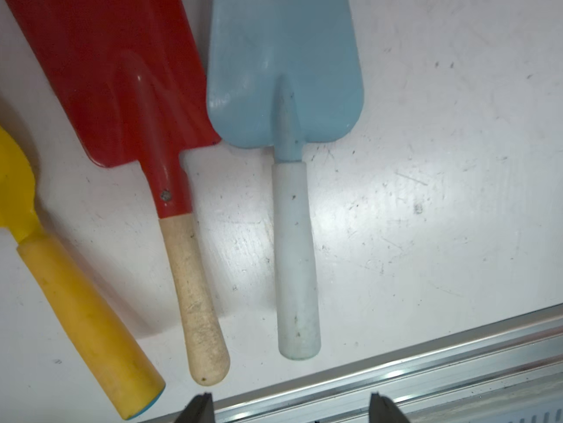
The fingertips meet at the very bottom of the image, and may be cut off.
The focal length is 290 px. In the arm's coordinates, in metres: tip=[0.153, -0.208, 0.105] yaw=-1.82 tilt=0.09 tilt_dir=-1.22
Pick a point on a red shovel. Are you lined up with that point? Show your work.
Red shovel: at (112, 44)
Going straight down, the gripper lands at: (279, 292)
Gap right in the picture ≈ -0.067 m
Gap up in the picture ≈ 0.110 m
Picture right, in the arm's axes = (cos(yaw), sin(yaw)) = (cos(-1.82), sin(-1.82)) = (-0.247, -0.969)
Picture up, in the arm's axes = (-sin(yaw), cos(yaw)) = (0.969, -0.247)
Move = gap right × picture right + gap up × picture up = -0.067 × (-0.247, -0.969) + 0.110 × (0.969, -0.247) = (0.123, 0.038) m
Target = tip + move = (0.153, -0.208) + (0.123, 0.038) = (0.276, -0.170) m
Distance to move = √(0.123² + 0.038²) = 0.129 m
Lined up (within 0.02 m)? 0.129 ≥ 0.02, so no
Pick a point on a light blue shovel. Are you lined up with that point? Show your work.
Light blue shovel: at (283, 72)
Going straight down, the gripper lands at: (279, 292)
Gap right in the picture ≈ 0.005 m
Gap up in the picture ≈ 0.100 m
Picture right, in the arm's axes = (cos(yaw), sin(yaw)) = (cos(-1.82), sin(-1.82)) = (-0.247, -0.969)
Picture up, in the arm's axes = (-sin(yaw), cos(yaw)) = (0.969, -0.247)
Move = gap right × picture right + gap up × picture up = 0.005 × (-0.247, -0.969) + 0.100 × (0.969, -0.247) = (0.096, -0.030) m
Target = tip + move = (0.153, -0.208) + (0.096, -0.030) = (0.249, -0.238) m
Distance to move = √(0.096² + (-0.030)²) = 0.101 m
Lined up (within 0.02 m)? 0.101 ≥ 0.02, so no
